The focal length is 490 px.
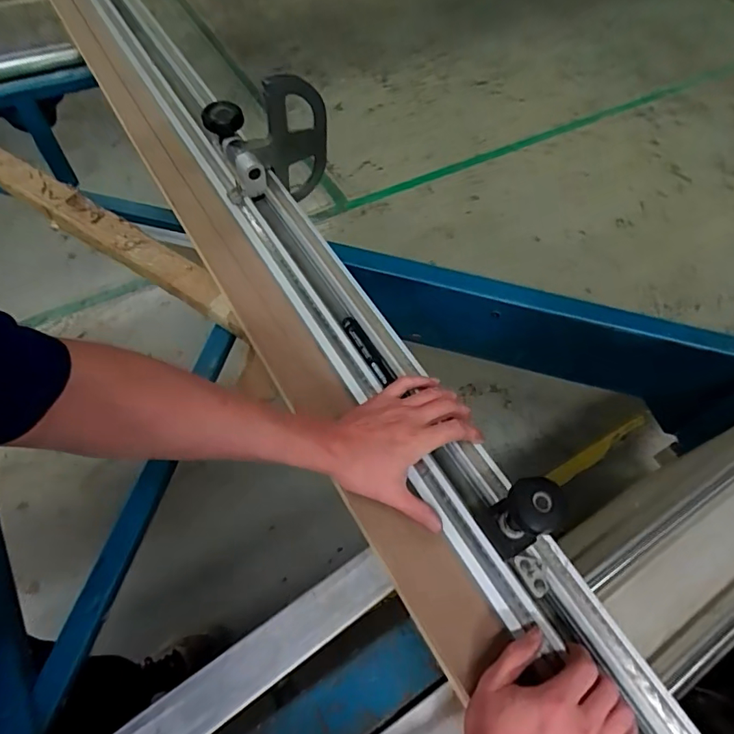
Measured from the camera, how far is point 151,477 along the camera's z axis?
54.1cm

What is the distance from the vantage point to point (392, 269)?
1151mm

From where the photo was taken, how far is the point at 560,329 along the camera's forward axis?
1.136 m

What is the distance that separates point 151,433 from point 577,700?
0.393m

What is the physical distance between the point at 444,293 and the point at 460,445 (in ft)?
2.242

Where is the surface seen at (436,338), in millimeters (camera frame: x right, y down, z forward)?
(183, -74, 1275)

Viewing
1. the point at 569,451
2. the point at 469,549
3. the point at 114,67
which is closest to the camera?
the point at 469,549

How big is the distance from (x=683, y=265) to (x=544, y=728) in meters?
2.078

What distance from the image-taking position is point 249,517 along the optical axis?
1357mm

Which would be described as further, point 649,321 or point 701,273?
point 701,273

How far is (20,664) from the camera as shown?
474mm

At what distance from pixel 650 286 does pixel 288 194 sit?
1.720 meters

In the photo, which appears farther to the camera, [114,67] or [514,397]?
[514,397]

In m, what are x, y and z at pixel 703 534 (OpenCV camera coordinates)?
(0.464, 0.232, 0.672)

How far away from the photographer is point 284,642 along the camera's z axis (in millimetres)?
473

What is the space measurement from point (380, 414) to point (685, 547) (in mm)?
491

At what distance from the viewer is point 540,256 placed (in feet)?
6.681

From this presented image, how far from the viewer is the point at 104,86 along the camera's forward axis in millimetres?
946

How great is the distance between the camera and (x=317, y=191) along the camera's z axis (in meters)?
2.054

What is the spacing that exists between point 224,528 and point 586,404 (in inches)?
47.12

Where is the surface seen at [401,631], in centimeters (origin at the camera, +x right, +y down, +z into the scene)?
(3.4, 26.3, 48.5)

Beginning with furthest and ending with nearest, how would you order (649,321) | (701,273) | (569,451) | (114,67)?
(701,273) > (569,451) > (649,321) > (114,67)

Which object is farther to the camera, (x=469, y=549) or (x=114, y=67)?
(x=114, y=67)
